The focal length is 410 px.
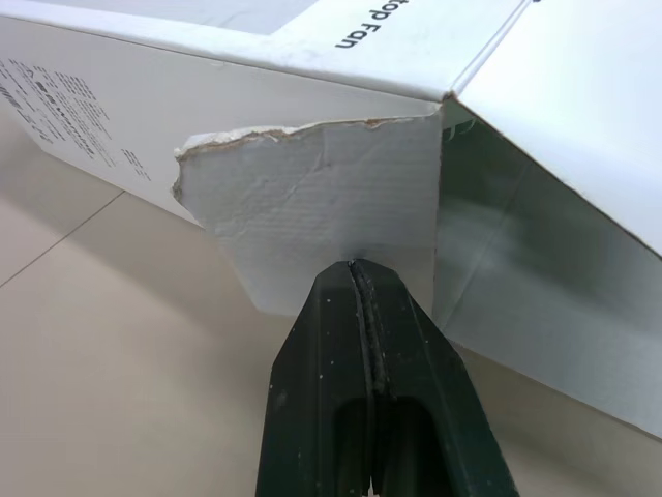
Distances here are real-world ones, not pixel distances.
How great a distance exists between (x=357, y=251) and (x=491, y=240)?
0.237ft

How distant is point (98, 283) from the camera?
15.9cm

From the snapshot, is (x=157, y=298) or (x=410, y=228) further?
(x=157, y=298)

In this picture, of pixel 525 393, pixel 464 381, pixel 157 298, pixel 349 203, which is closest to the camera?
pixel 464 381

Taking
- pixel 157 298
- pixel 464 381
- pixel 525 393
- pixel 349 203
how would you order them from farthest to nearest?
pixel 157 298 > pixel 525 393 > pixel 349 203 > pixel 464 381

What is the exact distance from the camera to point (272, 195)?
0.086 m

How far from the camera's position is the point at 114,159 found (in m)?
0.175

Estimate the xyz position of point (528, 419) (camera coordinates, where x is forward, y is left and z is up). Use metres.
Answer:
(0.107, -0.052, -0.045)

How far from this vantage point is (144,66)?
0.366 feet

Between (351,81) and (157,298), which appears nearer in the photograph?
(351,81)

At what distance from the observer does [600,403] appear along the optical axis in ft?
0.350

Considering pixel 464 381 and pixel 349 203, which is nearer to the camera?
pixel 464 381

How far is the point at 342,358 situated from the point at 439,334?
0.059ft

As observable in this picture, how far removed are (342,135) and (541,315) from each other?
0.299 feet

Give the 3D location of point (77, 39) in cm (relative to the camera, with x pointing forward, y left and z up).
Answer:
(12.2, 7.8, 6.3)

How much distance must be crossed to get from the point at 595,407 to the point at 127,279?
16.1 cm

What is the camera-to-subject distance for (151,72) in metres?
0.111

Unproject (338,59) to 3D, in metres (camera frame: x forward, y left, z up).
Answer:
(0.079, -0.001, 0.037)

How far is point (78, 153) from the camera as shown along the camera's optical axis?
19.4 cm

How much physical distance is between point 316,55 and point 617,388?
0.114 metres

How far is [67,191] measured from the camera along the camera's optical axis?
0.203 metres

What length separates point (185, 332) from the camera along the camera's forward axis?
0.139 m

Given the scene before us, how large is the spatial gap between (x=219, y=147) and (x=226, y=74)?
0.086 feet
